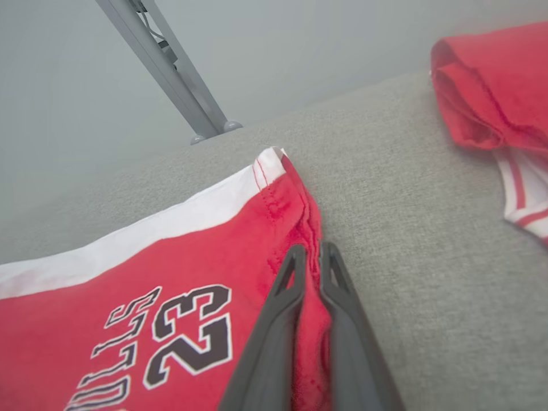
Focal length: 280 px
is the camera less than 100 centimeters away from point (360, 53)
Yes.
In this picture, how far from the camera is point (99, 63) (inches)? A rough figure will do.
About 20 inches.
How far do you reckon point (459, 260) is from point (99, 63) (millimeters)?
About 608 millimeters.
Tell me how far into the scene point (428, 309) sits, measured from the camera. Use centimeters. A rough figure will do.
About 10 centimeters.
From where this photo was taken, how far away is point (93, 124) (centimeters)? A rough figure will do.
About 60 centimeters.
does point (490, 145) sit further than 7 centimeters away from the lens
Yes.
